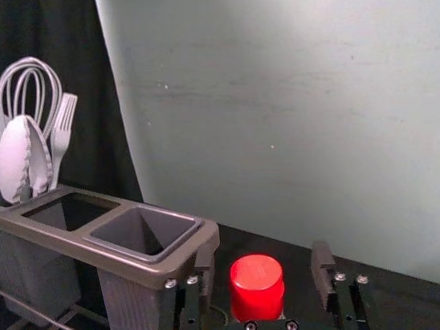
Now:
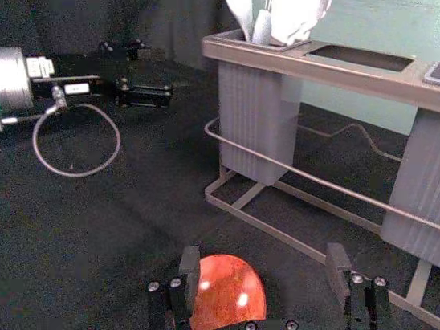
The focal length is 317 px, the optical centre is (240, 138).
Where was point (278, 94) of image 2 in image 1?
[22, 245]
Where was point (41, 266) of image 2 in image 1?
out of view
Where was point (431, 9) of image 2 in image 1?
[274, 108]
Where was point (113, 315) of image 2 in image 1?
out of view
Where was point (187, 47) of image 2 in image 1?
[75, 157]
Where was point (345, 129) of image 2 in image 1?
hidden
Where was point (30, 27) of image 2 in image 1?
out of view
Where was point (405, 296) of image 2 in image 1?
out of view
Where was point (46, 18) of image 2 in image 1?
out of view
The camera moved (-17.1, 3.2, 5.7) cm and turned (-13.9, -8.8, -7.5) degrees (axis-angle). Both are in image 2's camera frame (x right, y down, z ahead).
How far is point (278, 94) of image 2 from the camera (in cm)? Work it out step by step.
Match in image 1: (22, 245)
Lens distortion: small
Corrected for the turn = (22, 245) rotated by (13.9, 8.8, 7.5) degrees = (88, 137)
Disparity in x = 88 - 278 = -190 px
Pixels from centre = 88 - 240 = -152 px
Depth = (focal length * move right - pixels from centre * move ahead) / disparity = (317 * (-17.1) - (-152) * 5.7) / (-190) = (-5420.7 - (-866.4)) / (-190) = -4554.3 / (-190) = 24.0 cm
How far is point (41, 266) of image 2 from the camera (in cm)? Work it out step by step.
Match in image 1: out of view, so can't triangulate
Depth ~ 25.5 cm
